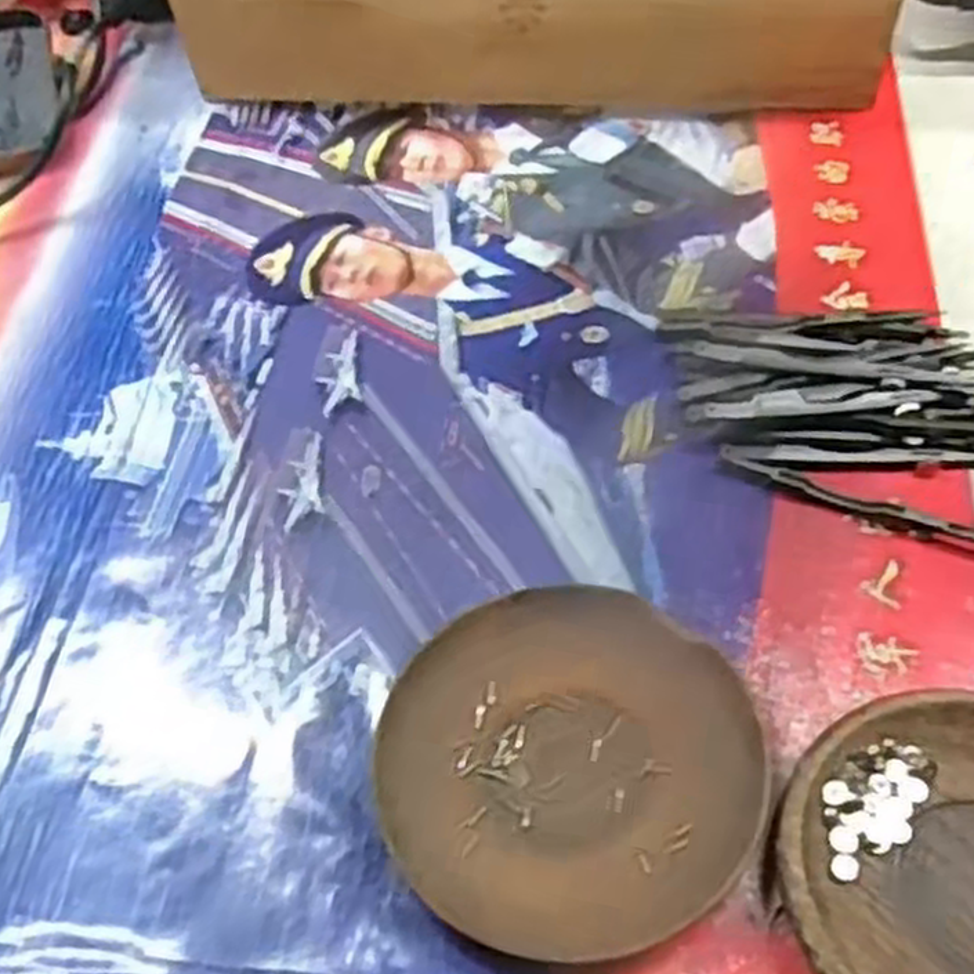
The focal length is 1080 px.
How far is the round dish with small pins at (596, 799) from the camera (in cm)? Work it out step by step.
Edges: (371, 775), (773, 775)
Real size: about 12.3 cm
Size in the image = 773 - 371 = 402 px
Depth = focal length * real size / size in the image = 1080 * 12.3 / 402 = 33.0 cm
